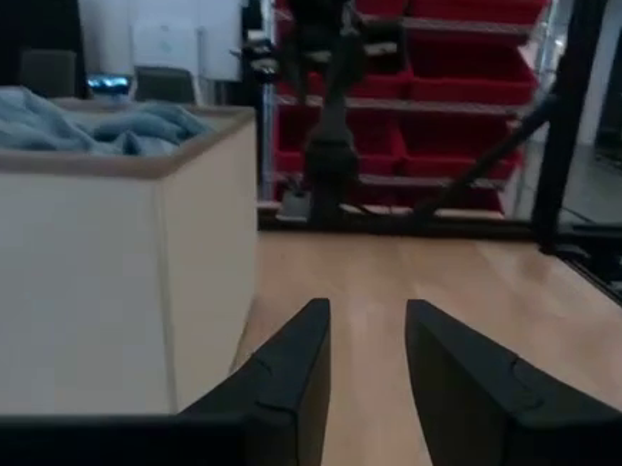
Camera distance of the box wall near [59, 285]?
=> Around 0.217 m.
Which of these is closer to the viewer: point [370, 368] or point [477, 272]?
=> Point [370, 368] is closest.
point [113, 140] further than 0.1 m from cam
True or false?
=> True
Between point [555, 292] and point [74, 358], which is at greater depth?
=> The more distant is point [555, 292].
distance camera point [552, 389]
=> Estimated at 0.063 m.
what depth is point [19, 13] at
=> The depth is 3.840 m.
